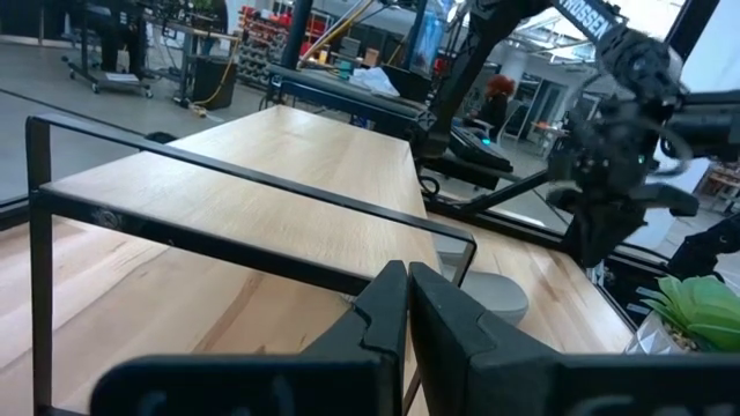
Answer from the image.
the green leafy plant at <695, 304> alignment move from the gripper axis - Right 230 millimeters, down 104 millimeters.
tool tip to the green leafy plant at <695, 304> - 290 millimeters.
